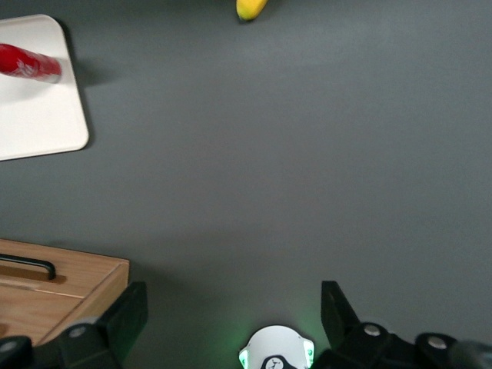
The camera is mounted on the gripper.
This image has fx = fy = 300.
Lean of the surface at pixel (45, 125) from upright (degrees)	90
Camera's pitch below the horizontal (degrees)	78
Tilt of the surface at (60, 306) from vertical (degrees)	1
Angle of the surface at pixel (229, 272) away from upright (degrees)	90
